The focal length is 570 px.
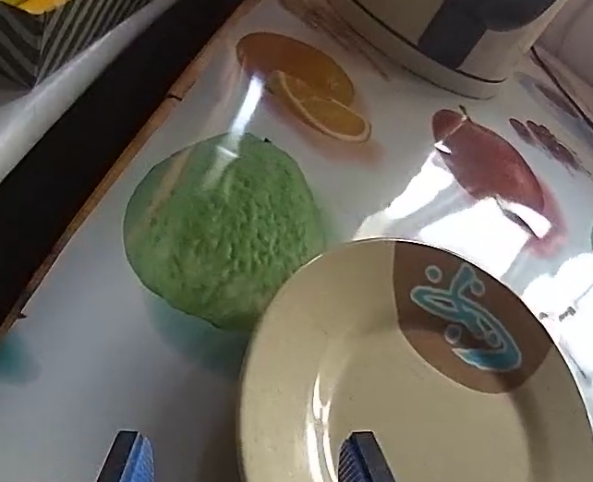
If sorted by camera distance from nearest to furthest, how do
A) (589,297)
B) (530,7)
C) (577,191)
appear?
(530,7)
(589,297)
(577,191)

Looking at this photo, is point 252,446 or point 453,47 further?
point 453,47

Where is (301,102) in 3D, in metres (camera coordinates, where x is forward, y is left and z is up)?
(0.263, -0.003, 0.065)

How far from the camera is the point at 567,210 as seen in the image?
0.331 metres

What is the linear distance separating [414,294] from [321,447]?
0.068 meters

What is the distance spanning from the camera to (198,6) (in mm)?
338

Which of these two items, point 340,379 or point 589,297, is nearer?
point 340,379

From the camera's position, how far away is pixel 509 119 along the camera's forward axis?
367 millimetres

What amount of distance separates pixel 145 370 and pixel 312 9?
26.2 centimetres

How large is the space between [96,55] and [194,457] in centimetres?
18.2

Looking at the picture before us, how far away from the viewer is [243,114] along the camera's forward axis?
24.1 cm

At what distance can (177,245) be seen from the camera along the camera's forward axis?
0.610ft

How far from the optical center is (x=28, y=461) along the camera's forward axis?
127 mm

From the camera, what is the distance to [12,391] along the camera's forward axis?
5.35 inches

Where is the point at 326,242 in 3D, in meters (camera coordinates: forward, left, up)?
(0.217, -0.011, 0.000)

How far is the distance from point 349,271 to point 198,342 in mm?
55

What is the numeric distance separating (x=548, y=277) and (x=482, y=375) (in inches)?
4.06

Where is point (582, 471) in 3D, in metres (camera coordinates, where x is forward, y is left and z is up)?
(0.185, -0.112, -0.084)

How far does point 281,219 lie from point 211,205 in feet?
0.090

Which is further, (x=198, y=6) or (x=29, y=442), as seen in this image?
(x=198, y=6)

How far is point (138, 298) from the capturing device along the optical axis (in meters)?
0.169

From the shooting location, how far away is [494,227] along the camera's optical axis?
276mm

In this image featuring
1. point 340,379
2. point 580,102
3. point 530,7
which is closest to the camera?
point 340,379
